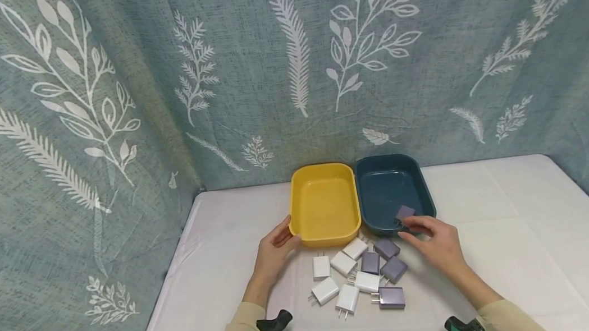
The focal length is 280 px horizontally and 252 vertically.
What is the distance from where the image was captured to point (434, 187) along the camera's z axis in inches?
28.16

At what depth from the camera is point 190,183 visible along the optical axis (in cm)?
80.0

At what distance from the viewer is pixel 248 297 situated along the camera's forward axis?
53.5cm

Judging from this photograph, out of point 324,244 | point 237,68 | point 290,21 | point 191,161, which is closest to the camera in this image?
point 290,21

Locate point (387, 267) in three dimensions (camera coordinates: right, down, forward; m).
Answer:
(0.193, 0.235, 0.571)

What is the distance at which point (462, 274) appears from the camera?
447mm

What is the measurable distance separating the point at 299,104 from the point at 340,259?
378mm

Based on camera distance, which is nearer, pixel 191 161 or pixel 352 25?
pixel 352 25

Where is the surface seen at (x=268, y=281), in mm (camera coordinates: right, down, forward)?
(-50, 253, 561)

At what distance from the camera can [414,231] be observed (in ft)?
1.803

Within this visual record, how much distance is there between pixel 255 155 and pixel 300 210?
0.633 feet

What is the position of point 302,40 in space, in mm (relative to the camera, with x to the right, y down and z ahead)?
(14, -237, 464)

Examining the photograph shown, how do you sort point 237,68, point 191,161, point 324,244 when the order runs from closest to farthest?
point 237,68
point 324,244
point 191,161

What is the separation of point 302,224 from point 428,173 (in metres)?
0.384

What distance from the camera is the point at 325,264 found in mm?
599

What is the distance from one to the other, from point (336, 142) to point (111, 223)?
1.615 feet

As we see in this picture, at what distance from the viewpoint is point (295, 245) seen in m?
0.600

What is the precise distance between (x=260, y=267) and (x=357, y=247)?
212mm

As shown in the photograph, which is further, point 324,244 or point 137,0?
point 324,244

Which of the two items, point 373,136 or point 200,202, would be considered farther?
point 200,202

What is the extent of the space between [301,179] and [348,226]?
18.4 cm

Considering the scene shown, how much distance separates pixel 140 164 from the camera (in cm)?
55.4

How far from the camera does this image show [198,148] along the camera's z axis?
69.6 centimetres
